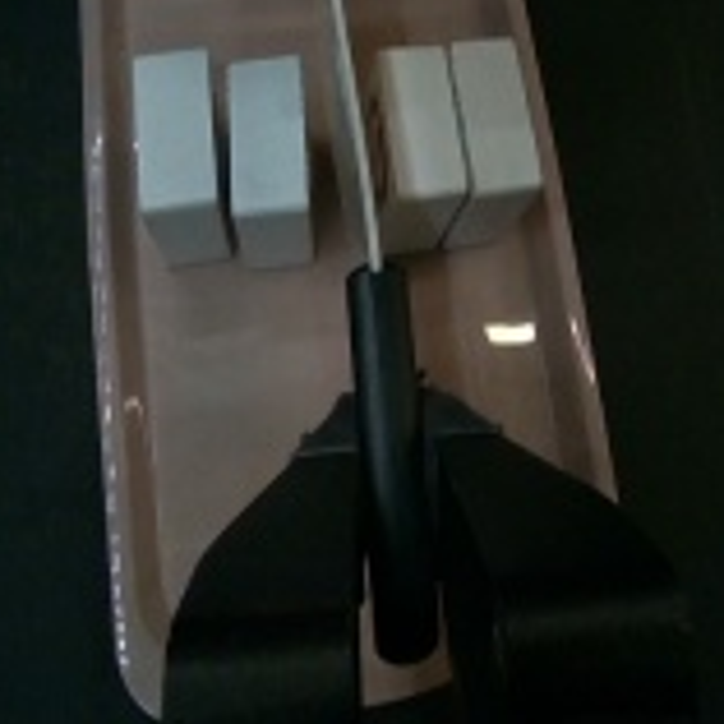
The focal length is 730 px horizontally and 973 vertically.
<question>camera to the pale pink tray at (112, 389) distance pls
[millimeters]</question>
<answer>about 205 millimeters</answer>
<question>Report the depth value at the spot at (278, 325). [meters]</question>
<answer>about 0.218 meters</answer>
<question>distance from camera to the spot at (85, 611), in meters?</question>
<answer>about 0.205 meters</answer>
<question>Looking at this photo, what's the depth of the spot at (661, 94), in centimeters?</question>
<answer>about 23.7 centimeters</answer>
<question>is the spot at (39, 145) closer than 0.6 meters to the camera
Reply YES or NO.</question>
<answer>YES</answer>
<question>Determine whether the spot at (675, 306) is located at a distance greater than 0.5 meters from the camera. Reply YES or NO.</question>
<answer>NO</answer>
